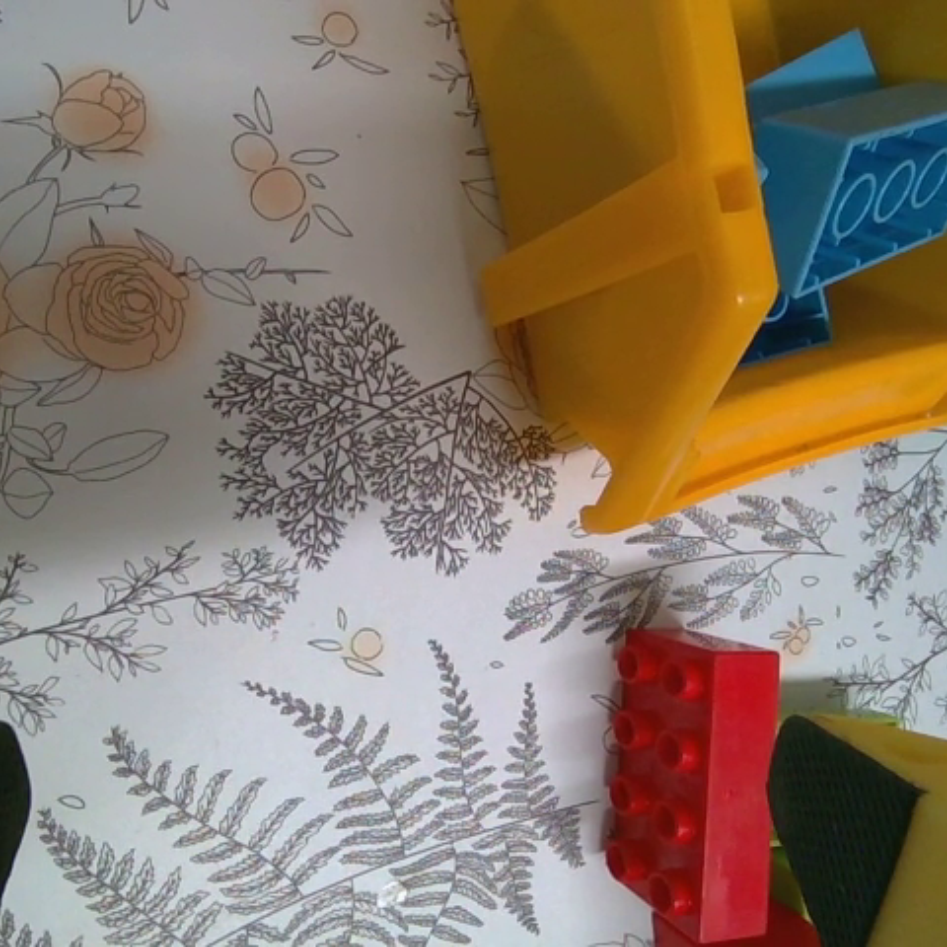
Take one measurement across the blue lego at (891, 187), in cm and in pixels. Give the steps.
True size ≈ 3.4 cm
Opposite edges: (869, 94), (906, 249)
Size in pixels = sqrt((906 - 869)^2 + (249 - 94)^2) = 159 px
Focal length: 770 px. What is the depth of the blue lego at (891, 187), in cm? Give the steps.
Depth = focal length * true size / size in pixels = 770 * 3.4 / 159 = 16.5 cm
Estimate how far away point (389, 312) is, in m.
0.18
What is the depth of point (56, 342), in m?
0.15
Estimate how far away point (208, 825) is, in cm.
16.2
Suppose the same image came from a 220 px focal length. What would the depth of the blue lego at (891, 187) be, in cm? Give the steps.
Depth = focal length * true size / size in pixels = 220 * 3.4 / 159 = 4.7 cm
